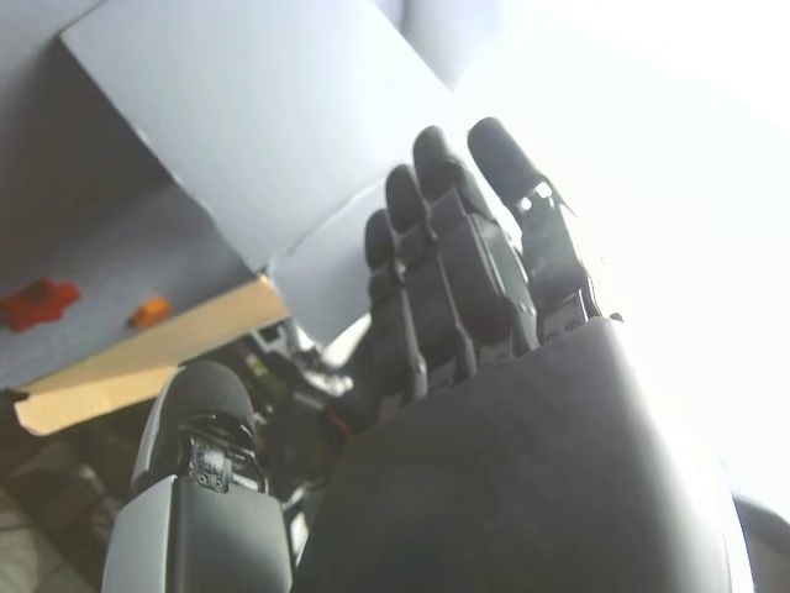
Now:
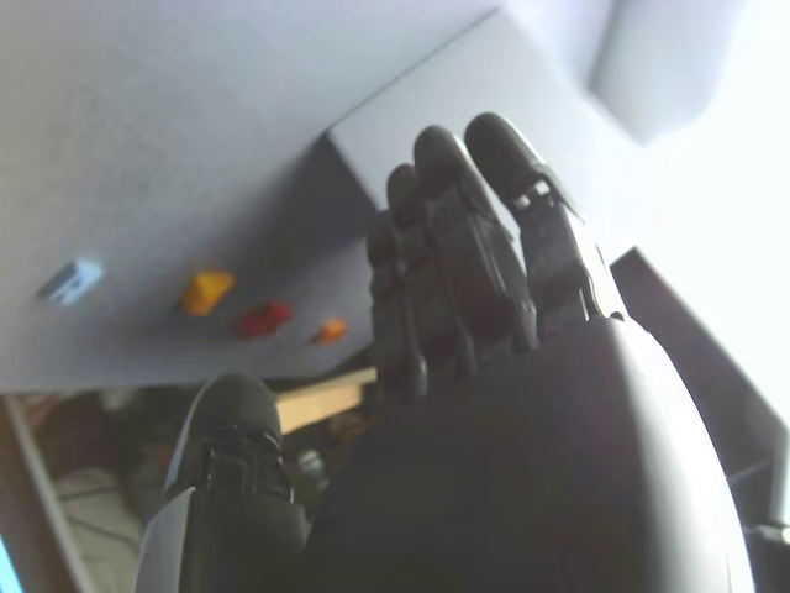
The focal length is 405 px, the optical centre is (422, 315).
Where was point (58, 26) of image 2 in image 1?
out of view
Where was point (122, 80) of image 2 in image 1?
out of view
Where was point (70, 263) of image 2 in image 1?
out of view
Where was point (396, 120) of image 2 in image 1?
[149, 26]
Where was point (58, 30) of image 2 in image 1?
out of view
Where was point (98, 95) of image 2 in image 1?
out of view
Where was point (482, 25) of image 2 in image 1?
out of view
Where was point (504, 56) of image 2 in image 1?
out of view
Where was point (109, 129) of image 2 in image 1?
out of view
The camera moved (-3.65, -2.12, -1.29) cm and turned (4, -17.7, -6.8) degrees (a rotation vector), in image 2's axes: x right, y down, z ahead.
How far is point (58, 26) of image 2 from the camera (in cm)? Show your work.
Same point in image 1: out of view, so can't triangulate
Depth ~ 14.8 cm
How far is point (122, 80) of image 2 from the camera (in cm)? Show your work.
Same point in image 1: out of view, so can't triangulate
Depth ~ 17.7 cm
